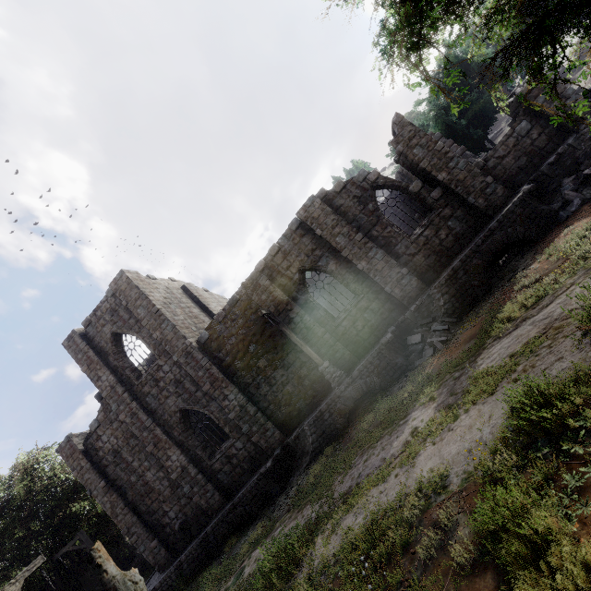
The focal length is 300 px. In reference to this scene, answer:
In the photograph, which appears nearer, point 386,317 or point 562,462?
point 562,462

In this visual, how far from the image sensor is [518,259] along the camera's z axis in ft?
37.6

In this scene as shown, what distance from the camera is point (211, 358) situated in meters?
15.8

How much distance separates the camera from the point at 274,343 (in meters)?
15.2

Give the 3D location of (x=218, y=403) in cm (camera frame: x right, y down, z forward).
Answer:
(-400, 559, 1534)

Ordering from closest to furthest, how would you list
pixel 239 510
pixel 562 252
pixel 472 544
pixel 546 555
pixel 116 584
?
pixel 546 555
pixel 472 544
pixel 116 584
pixel 562 252
pixel 239 510

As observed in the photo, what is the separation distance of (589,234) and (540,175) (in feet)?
18.5

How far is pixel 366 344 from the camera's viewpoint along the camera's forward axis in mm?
14305

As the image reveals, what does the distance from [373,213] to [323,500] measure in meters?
11.9

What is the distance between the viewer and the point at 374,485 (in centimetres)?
725

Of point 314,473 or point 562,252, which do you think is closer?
point 562,252

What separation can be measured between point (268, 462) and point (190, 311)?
1043 centimetres

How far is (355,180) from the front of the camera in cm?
1452

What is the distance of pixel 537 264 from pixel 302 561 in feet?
36.0

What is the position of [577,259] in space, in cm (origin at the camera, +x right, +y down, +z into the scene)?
(733, -92, 768)

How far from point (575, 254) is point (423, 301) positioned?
5.29 m

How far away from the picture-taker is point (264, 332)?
50.2 feet

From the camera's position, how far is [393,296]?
13969 millimetres

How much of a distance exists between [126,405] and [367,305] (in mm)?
14107

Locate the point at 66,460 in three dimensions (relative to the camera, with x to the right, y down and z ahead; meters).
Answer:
(-13.36, 9.60, 17.20)

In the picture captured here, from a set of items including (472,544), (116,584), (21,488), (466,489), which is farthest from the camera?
(21,488)

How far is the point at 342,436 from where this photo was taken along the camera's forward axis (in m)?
12.1

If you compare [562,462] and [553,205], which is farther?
[553,205]
